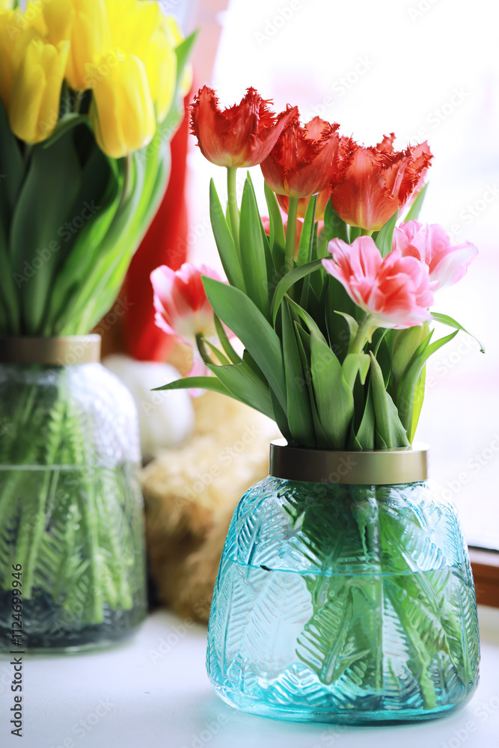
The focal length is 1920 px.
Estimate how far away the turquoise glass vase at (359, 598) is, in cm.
113.1
